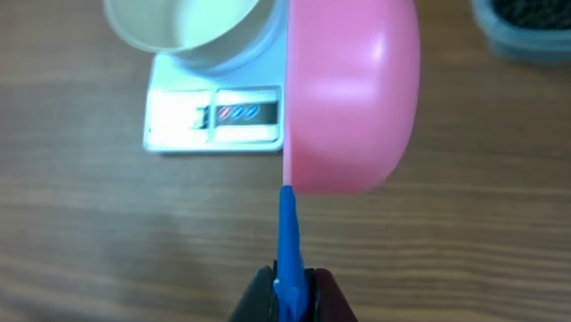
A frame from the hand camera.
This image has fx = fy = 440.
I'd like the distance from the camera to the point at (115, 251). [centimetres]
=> 45.5 centimetres
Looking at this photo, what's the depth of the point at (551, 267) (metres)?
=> 0.349 metres
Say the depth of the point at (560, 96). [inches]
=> 14.8 inches
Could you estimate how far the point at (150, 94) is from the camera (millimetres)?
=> 463 millimetres
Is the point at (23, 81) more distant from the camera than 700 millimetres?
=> no
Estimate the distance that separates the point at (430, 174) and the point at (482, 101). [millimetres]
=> 84 millimetres
